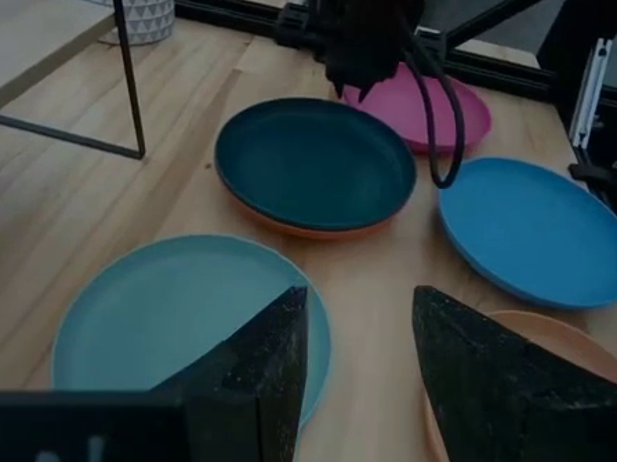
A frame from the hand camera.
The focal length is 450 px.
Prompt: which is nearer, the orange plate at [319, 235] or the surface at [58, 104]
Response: It looks like the orange plate at [319, 235] is nearer.

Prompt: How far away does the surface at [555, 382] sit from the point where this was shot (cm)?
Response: Around 6.0 centimeters.

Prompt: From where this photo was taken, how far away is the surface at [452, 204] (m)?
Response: About 0.463 meters from the camera.

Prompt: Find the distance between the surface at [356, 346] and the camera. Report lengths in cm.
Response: 35.3 centimeters.

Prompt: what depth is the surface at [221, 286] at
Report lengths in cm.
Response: Depth: 36.8 centimeters.

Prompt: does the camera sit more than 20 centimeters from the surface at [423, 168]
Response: yes

